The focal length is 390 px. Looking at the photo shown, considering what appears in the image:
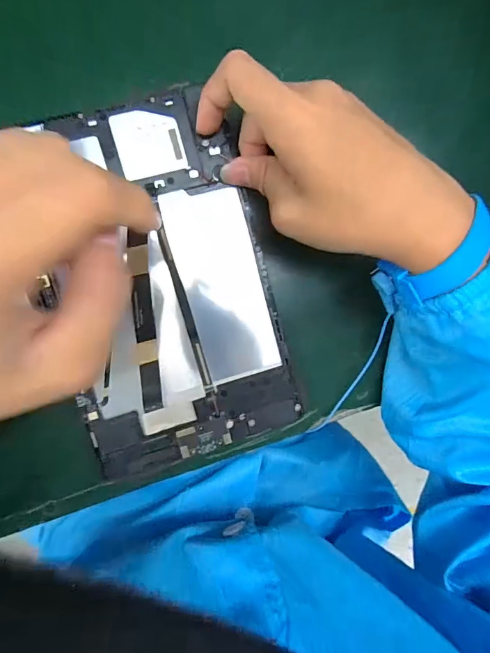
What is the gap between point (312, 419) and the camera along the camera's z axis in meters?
0.31

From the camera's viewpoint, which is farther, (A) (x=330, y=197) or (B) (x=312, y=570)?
(B) (x=312, y=570)

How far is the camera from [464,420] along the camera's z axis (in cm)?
26.9

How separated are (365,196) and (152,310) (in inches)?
5.95

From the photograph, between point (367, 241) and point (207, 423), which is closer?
point (367, 241)

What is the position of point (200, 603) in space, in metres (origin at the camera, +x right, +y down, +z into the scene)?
(-0.030, 0.185, 0.262)

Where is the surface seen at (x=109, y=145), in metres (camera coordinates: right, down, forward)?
(-0.089, -0.119, 0.256)

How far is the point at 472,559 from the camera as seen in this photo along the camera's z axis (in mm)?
264

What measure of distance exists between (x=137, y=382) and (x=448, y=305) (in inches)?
8.00

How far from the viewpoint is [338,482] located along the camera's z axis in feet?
1.51

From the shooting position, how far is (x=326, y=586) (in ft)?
0.82

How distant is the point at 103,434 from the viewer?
272 mm

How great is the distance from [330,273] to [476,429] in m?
0.15

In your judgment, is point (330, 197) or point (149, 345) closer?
point (330, 197)

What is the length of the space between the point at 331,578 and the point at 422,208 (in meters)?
0.23

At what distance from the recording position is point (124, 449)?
277 mm

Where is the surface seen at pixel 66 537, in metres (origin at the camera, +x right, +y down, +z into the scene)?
(-0.200, 0.236, 0.439)

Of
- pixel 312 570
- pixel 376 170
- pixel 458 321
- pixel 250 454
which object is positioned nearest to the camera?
pixel 376 170

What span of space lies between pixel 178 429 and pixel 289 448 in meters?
0.23

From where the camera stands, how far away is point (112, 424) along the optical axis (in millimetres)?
273

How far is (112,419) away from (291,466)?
0.26m

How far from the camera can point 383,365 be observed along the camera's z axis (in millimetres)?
309

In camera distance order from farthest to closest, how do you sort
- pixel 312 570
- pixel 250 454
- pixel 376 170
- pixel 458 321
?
pixel 250 454 → pixel 312 570 → pixel 458 321 → pixel 376 170
